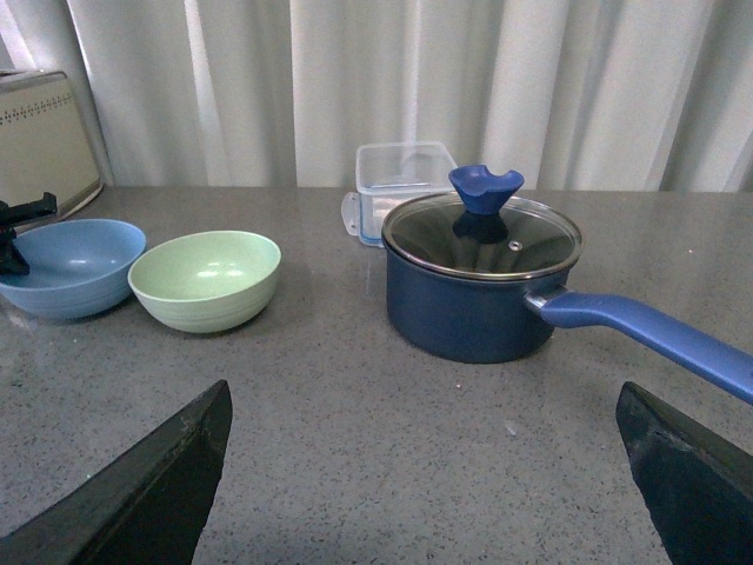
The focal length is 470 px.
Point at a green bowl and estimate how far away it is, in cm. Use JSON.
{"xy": [206, 278], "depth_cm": 48.8}
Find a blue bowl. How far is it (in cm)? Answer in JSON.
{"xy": [67, 266], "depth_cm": 49.9}
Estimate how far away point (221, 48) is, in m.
0.660
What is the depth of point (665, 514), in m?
0.085
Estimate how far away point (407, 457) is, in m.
0.313
